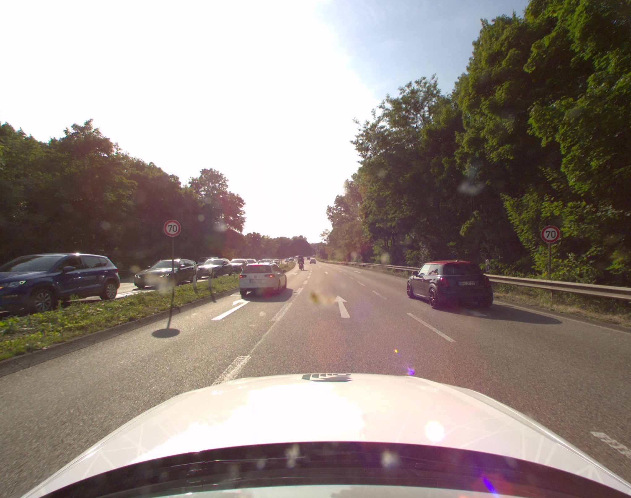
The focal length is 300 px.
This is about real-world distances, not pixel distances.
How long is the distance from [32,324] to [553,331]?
10419mm

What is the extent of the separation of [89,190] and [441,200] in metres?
29.1

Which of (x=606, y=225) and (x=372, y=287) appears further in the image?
(x=372, y=287)

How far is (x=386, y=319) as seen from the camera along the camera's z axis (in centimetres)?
747

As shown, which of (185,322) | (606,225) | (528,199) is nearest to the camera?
(185,322)

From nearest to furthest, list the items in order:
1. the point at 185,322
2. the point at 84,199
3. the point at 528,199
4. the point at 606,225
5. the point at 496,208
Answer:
the point at 185,322 → the point at 606,225 → the point at 528,199 → the point at 496,208 → the point at 84,199

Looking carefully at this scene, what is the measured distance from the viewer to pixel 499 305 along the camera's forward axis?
8.14 metres

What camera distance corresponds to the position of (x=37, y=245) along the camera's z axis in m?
24.9

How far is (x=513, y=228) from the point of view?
16.0 metres

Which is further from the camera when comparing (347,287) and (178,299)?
(347,287)

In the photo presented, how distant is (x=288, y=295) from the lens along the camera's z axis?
13257 millimetres

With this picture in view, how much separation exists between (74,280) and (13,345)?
435cm

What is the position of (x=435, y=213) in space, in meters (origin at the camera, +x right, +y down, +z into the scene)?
(10.15, -2.95, 25.23)

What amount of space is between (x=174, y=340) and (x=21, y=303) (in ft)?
14.5

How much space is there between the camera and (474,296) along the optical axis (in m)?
6.83

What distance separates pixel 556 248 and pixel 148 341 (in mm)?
14330

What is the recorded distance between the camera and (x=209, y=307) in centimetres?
1016

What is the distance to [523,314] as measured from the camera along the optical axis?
25.2 feet

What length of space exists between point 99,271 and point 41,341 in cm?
517

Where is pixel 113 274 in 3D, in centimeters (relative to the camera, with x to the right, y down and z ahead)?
(-695, 90, 1052)

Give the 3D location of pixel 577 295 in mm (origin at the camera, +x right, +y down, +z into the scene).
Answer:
(7541, 1315, 8415)

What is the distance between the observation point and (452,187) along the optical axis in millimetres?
19595

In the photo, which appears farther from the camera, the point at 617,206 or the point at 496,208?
the point at 496,208
